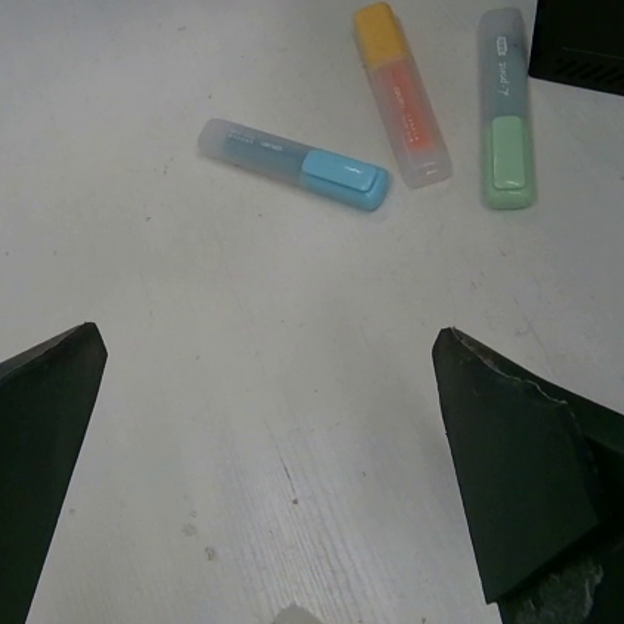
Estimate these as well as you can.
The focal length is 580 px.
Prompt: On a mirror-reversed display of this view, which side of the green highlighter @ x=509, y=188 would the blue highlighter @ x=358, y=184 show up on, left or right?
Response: Right

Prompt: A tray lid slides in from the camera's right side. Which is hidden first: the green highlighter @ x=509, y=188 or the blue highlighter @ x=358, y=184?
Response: The green highlighter

